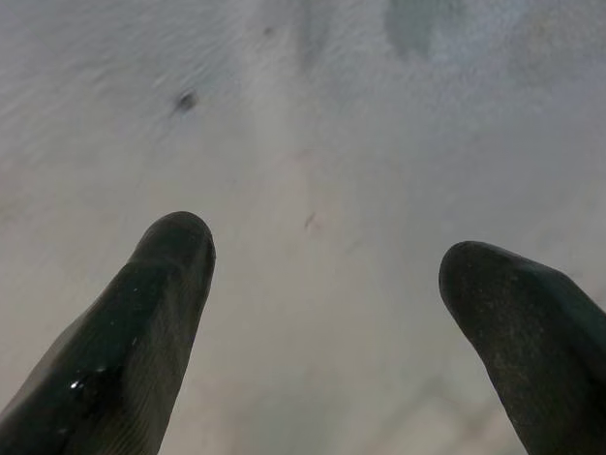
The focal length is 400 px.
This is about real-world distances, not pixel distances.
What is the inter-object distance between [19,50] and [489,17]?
0.17 meters

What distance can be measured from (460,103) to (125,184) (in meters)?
0.15

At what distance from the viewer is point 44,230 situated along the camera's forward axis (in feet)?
0.56

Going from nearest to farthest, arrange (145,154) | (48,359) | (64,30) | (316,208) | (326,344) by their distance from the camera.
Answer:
(48,359)
(64,30)
(145,154)
(316,208)
(326,344)

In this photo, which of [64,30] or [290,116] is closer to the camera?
[64,30]

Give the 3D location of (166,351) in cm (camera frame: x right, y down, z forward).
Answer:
(-2.4, 2.2, 7.0)

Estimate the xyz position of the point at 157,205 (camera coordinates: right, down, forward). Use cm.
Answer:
(-6.4, -1.0, 17.3)

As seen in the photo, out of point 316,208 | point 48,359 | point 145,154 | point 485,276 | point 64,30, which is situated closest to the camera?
point 48,359

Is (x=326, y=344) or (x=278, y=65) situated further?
(x=326, y=344)

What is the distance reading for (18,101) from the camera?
5.52 inches

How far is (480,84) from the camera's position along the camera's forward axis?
0.17 meters

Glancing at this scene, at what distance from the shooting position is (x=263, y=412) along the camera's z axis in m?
0.27

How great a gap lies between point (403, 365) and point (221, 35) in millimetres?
224

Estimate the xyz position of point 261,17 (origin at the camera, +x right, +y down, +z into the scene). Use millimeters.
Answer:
(-15, -75, 140)

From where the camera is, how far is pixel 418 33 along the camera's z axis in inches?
5.93

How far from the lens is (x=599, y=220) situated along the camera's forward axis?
0.22m

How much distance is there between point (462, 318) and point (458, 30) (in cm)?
11.7

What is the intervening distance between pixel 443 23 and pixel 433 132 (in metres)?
0.04

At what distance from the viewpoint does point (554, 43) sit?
161mm

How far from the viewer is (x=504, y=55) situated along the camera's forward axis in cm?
16.1

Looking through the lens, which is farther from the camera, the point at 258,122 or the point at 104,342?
the point at 258,122

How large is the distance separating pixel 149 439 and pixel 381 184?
0.15 m

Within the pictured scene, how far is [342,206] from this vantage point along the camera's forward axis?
0.627ft
